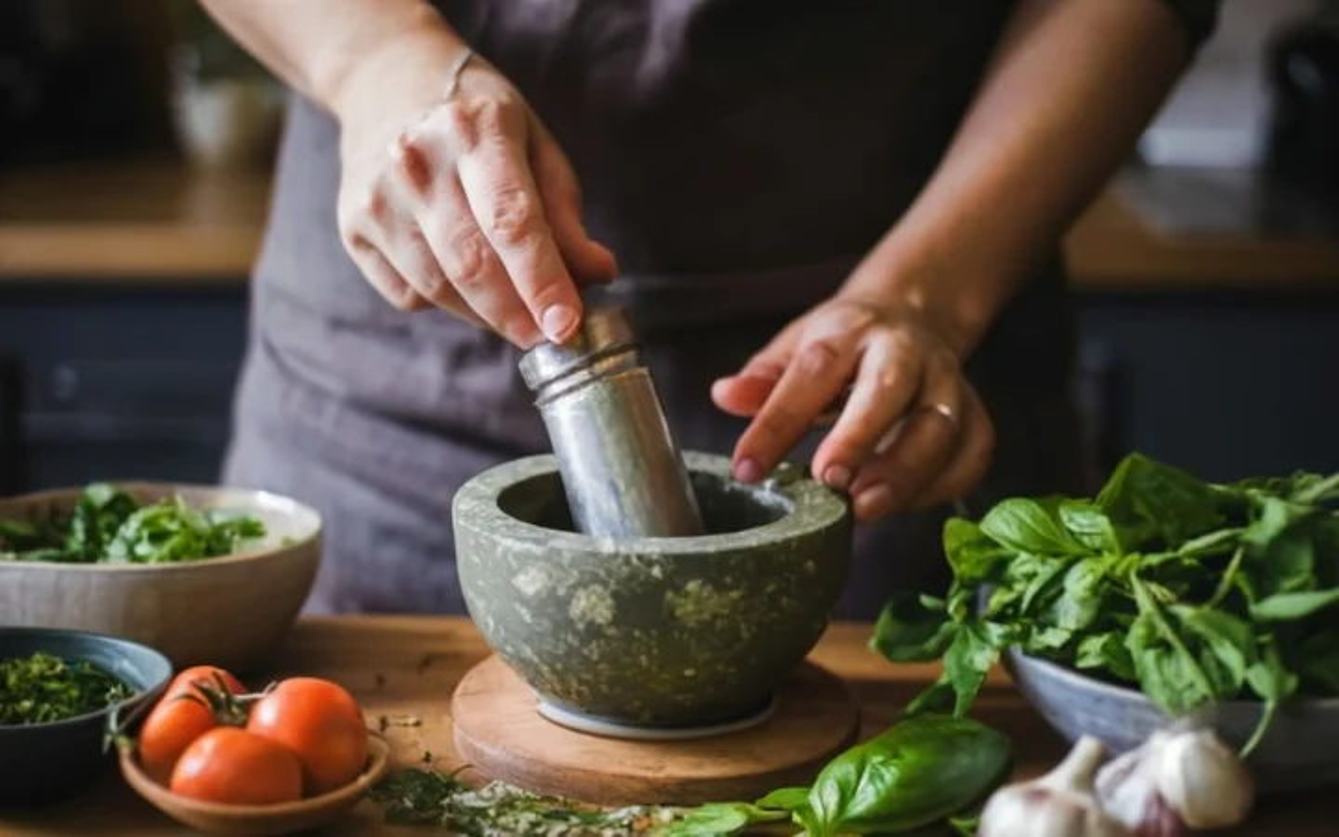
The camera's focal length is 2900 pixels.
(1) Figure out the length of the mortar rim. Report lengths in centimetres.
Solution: It's 16.6 centimetres long.
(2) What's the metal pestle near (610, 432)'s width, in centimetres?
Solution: Around 4.8 centimetres across.
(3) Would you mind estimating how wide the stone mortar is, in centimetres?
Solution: I'd say 15.1 centimetres.
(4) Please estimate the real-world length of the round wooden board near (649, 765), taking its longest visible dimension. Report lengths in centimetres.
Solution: Looks like 15.9 centimetres.
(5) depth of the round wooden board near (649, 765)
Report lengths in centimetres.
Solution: 116.2 centimetres, roughly.
